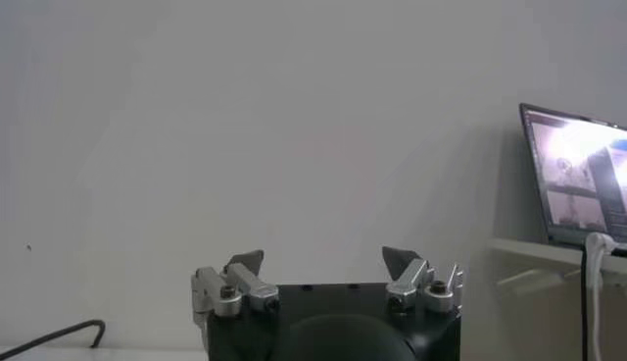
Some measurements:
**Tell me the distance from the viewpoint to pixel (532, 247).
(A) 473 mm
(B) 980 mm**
(A) 473 mm

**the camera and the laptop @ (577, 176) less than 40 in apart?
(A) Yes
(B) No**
(A) Yes

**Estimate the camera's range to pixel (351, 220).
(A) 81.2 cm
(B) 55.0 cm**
(B) 55.0 cm

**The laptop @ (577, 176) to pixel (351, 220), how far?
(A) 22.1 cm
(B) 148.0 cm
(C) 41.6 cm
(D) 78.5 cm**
(C) 41.6 cm

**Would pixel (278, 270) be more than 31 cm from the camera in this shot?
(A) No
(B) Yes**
(B) Yes

